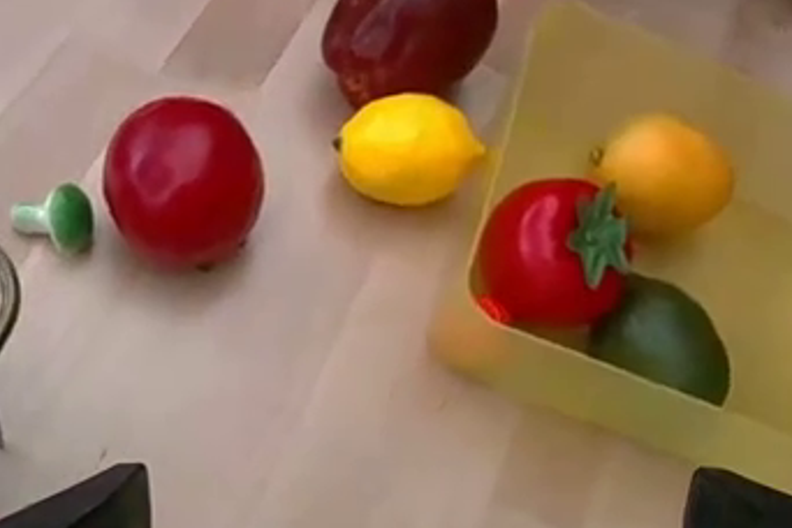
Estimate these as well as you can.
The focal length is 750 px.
Query: Using pixel coordinates with the origin at the top-left corner, does the red apple have a larger x value than the lemon?
Result: No
Query: Asked to hand over the left-hand one of the two as seen in the picture, which would you give, the red apple or the orange-yellow fruit near (x=665, y=172)?
Result: The red apple
Query: Which direction should a lid resting on the orange-yellow fruit near (x=665, y=172) be shifted in the image to cover the lemon instead, right or left?
Result: Left
